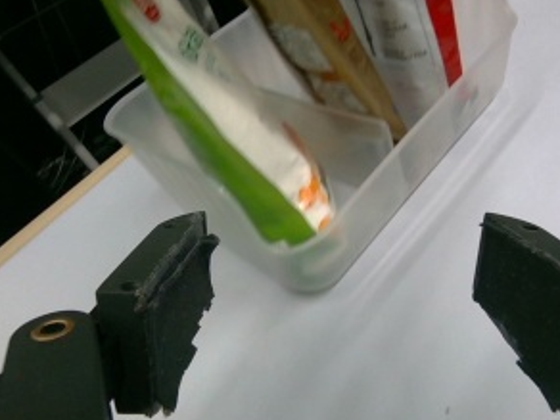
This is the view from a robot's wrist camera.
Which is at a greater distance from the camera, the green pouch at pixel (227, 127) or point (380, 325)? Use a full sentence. Of the green pouch at pixel (227, 127) and point (380, 325), the one farther from the camera is point (380, 325).
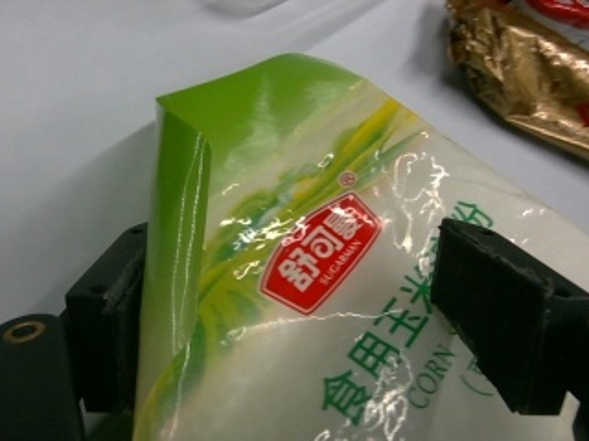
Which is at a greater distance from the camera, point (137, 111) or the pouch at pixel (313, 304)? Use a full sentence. Of point (137, 111) and the pouch at pixel (313, 304), the one farther from the camera is point (137, 111).
